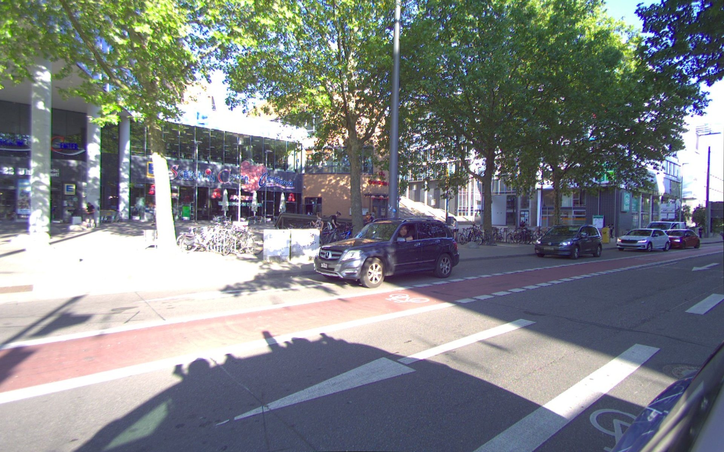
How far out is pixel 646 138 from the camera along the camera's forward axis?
26790 millimetres

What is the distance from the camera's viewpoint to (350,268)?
8618mm

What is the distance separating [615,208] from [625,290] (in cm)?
5284

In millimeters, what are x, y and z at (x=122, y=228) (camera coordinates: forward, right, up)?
(26390, -16561, -455)

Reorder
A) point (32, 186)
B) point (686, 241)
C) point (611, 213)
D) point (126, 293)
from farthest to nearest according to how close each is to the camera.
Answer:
1. point (611, 213)
2. point (686, 241)
3. point (32, 186)
4. point (126, 293)

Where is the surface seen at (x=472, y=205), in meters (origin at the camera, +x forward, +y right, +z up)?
(74.73, 22.95, 3.08)

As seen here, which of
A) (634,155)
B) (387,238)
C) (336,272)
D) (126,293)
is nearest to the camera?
(126,293)

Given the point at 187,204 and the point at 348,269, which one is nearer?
the point at 348,269

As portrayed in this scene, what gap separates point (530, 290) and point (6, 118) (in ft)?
149

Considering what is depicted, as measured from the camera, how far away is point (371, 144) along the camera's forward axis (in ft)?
59.3

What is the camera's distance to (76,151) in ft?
96.3

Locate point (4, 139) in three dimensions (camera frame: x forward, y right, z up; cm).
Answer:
(2789, -2626, 592)

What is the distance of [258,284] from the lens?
890cm

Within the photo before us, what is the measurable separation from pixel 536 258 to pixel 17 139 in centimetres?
3641

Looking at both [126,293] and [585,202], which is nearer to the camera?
[126,293]

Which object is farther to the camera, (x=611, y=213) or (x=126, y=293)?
(x=611, y=213)

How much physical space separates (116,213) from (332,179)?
22351 mm

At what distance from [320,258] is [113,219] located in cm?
2988

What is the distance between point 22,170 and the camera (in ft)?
90.8

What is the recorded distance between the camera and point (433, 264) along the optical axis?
10381 mm

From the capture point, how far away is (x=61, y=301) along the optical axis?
670 centimetres

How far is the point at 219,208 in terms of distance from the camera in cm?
4047

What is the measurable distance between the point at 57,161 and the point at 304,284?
96.6ft
